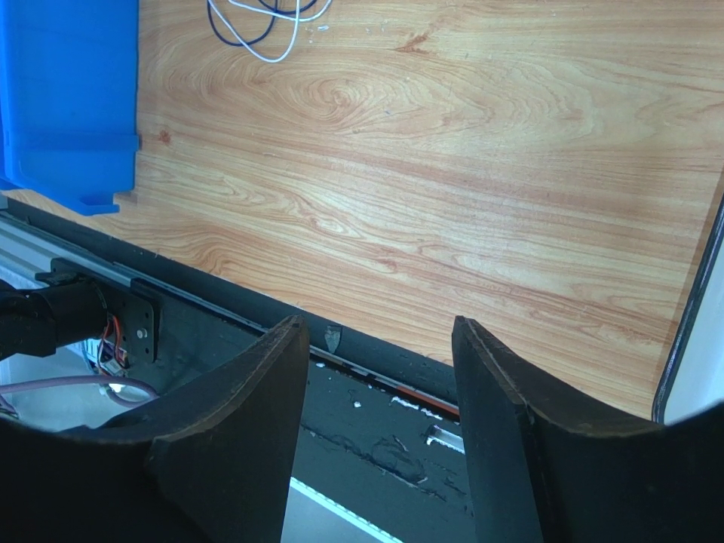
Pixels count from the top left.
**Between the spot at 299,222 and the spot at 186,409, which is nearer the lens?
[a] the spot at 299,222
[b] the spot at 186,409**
b

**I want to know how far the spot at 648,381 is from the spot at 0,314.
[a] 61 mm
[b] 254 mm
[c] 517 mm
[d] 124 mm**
c

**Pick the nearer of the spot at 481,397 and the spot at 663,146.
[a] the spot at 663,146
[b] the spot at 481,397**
b

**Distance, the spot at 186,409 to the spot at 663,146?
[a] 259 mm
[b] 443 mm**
a

